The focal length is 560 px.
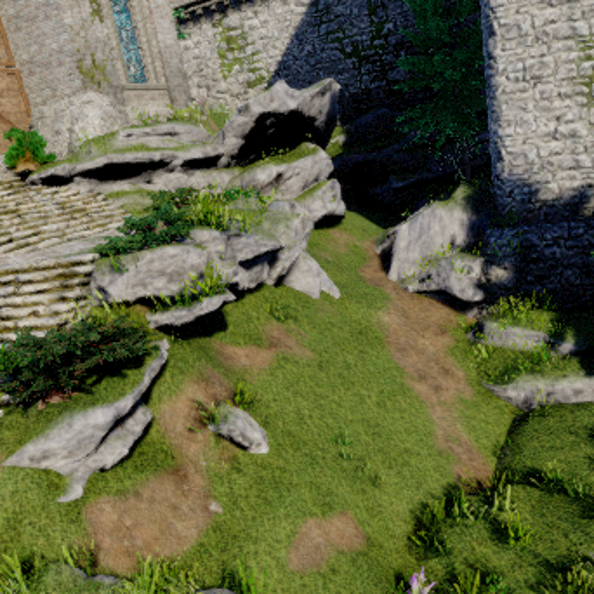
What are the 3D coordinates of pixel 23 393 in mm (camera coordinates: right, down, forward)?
(-4508, 1608, 9148)

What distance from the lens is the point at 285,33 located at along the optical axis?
109ft

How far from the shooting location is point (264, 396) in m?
12.1

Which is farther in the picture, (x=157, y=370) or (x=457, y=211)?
(x=457, y=211)

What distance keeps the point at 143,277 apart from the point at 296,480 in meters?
5.18

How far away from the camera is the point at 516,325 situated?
16.2 metres

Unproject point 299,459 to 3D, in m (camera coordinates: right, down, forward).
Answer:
(0.05, 3.28, 11.04)

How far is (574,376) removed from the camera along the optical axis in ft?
48.5

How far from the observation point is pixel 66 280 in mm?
11452

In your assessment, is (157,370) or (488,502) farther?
(488,502)

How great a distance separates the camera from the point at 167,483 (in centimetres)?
939

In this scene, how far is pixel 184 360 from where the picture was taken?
11258 mm

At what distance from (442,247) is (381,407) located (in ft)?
23.9

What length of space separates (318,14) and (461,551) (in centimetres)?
2978

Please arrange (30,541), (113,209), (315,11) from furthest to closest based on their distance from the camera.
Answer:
(315,11)
(113,209)
(30,541)

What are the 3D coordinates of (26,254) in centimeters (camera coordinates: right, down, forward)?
(-717, -110, 1489)

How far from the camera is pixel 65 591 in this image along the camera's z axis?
7049 mm

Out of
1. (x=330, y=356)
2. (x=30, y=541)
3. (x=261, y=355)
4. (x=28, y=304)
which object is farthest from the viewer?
(x=330, y=356)

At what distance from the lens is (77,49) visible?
776 inches

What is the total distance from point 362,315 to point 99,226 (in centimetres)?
876

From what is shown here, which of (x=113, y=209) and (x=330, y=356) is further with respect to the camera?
(x=113, y=209)

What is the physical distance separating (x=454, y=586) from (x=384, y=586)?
1408 mm

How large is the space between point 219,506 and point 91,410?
2770 millimetres
